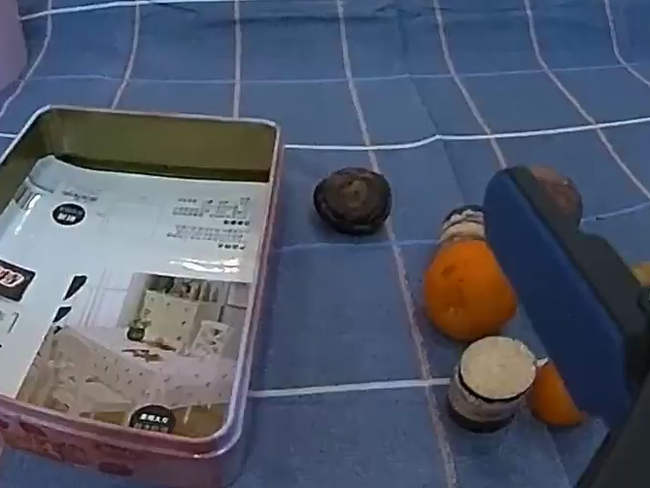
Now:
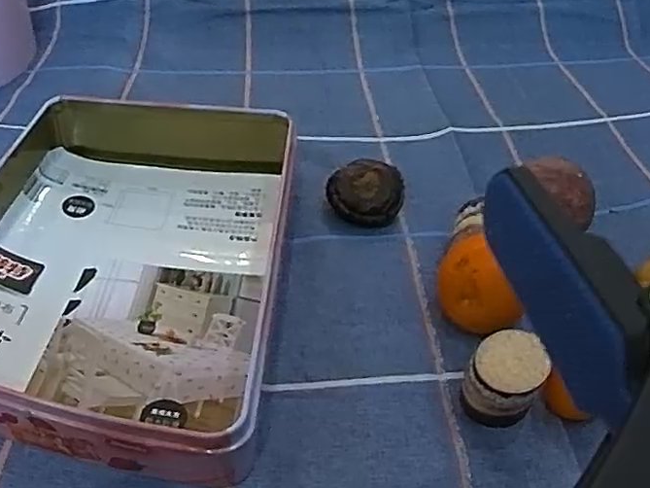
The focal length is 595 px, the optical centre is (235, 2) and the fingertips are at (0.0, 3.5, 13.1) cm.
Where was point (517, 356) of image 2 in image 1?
[501, 363]
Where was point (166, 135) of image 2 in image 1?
[156, 144]
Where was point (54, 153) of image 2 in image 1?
[45, 161]
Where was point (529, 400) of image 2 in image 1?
[514, 405]
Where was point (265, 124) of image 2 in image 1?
[254, 133]
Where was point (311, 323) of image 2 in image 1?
[299, 330]
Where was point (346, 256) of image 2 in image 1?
[333, 263]
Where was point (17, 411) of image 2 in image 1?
[9, 417]
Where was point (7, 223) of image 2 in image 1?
out of view
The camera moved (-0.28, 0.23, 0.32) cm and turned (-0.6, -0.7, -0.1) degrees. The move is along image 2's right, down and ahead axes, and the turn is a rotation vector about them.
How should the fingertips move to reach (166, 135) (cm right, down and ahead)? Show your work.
Same point in image 1: (156, 144)
Lens distortion: small
Without the rotation = (156, 144) rotated by (0.6, 0.7, 0.1) degrees = (163, 137)
Shift in x = 163 - 166 = -3 px, too small to triangulate
Depth ≈ 35.0 cm
Right of the camera ≈ -4.1 cm
Down from the camera ≈ 8.0 cm
Offset = (right, down, depth) - fingertips = (-4.1, 8.0, 35.0) - (0.0, 3.5, 13.1) = (-4.1, 4.5, 21.9) cm
Between the fingers? no
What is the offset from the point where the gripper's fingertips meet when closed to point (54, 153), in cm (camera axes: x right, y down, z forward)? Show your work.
Same point in image 1: (45, 161)
Lens distortion: too large to triangulate
Depth ≈ 35.5 cm
Right of the camera ≈ -11.4 cm
Down from the camera ≈ 9.5 cm
Offset = (right, down, depth) - fingertips = (-11.4, 9.5, 35.5) - (0.0, 3.5, 13.1) = (-11.4, 6.0, 22.4) cm
Between the fingers? no
